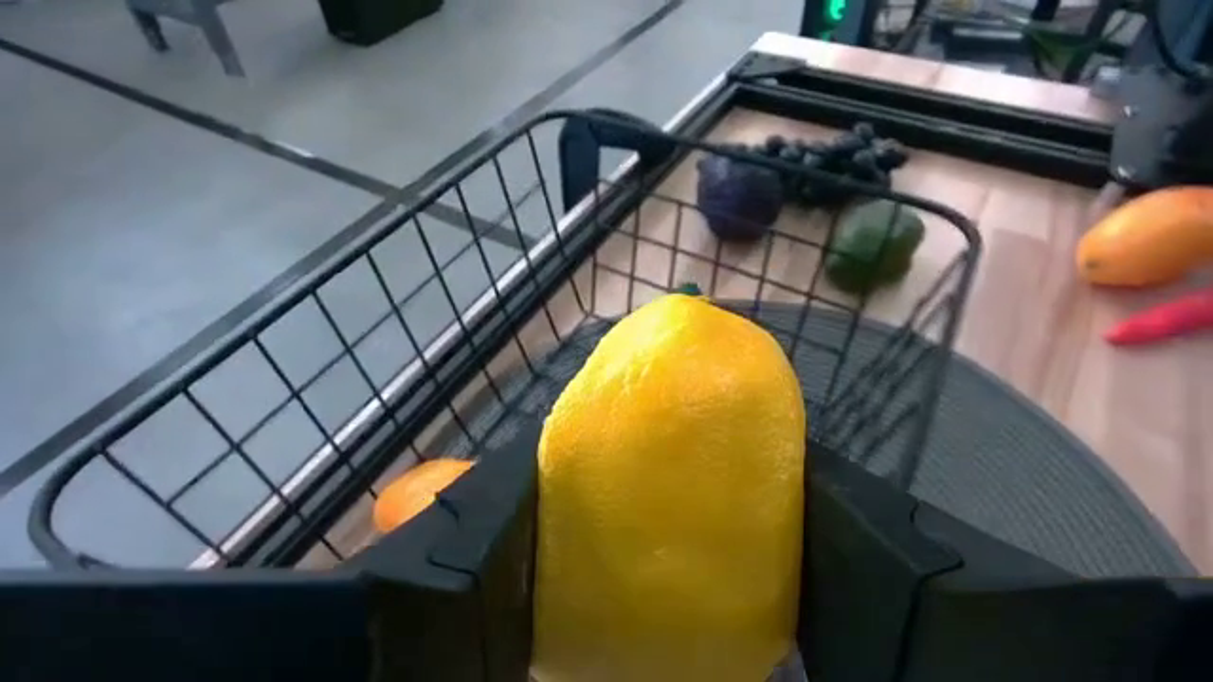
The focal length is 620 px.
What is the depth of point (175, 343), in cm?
153.3
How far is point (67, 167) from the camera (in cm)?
212.1
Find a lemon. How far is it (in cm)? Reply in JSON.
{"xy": [671, 444], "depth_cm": 8.0}
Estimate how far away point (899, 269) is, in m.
0.399
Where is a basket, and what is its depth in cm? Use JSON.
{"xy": [461, 370], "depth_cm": 35.6}
